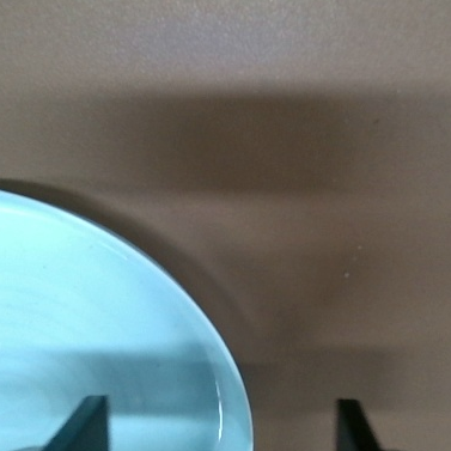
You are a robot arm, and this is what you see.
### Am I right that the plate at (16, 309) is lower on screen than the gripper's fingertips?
no

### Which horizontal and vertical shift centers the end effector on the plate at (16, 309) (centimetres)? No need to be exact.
left 7 centimetres / up 4 centimetres

